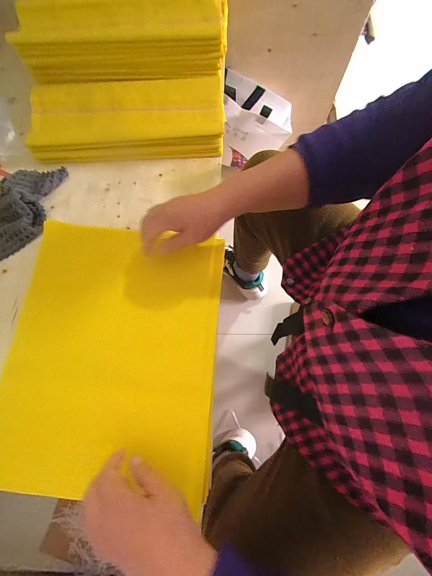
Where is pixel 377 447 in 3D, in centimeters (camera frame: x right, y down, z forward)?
(11.2, 11.1, 17.3)

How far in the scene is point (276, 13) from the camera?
0.635 meters

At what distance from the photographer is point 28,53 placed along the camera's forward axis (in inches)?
17.69

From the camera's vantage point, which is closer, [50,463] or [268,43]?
[50,463]

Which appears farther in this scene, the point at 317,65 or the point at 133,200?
the point at 317,65

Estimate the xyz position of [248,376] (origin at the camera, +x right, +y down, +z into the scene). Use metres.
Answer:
(0.099, 0.268, 0.755)

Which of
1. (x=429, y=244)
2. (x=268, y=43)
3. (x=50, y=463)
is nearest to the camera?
(x=429, y=244)

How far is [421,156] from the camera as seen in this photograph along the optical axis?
0.182 m

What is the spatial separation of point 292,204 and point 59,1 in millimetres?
583

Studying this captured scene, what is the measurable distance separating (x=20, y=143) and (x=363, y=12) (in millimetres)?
903

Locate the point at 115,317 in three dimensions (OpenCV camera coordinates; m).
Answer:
(-0.147, 0.043, 0.365)

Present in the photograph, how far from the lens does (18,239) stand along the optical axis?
0.442 metres

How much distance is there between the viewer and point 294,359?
1.182 ft

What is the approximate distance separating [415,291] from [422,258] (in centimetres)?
2.8

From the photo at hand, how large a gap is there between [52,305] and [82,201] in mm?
219

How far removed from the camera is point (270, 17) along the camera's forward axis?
64.2 centimetres

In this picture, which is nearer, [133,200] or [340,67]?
[133,200]

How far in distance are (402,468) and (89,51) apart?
722 mm

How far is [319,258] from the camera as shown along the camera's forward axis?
40.4cm

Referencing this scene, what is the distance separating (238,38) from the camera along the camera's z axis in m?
0.719

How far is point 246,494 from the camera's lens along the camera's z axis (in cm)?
33.1

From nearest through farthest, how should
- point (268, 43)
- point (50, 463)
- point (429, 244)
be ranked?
point (429, 244) → point (50, 463) → point (268, 43)

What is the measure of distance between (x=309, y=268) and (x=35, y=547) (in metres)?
1.012
